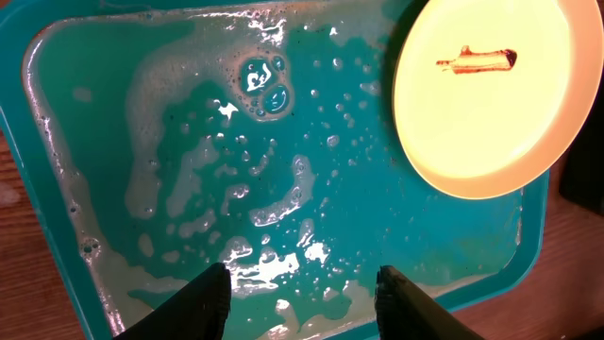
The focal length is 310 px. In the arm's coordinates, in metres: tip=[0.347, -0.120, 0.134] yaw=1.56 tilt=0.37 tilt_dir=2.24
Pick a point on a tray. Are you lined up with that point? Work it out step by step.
Tray: at (181, 180)
Spot straight below the gripper: (247, 175)
Offset right in the image ≈ -0.046 m
Offset up in the image ≈ -0.001 m
Image right, in the arm's axes = (cos(yaw), sin(yaw)) = (cos(1.56), sin(1.56)) = (0.011, 1.000)
Image up, in the arm's axes = (-sin(yaw), cos(yaw)) = (-1.000, 0.011)
Move = offset right · image right + offset up · image up = -0.046 · (0.011, 1.000) + (-0.001) · (-1.000, 0.011) = (0.000, -0.046) m
New position = tip + move = (0.347, -0.120) + (0.000, -0.046) = (0.347, -0.166) m
Distance to move = √(0.000² + (-0.046)²) = 0.046 m
Lined up (within 0.02 m)? 0.046 ≥ 0.02, so no
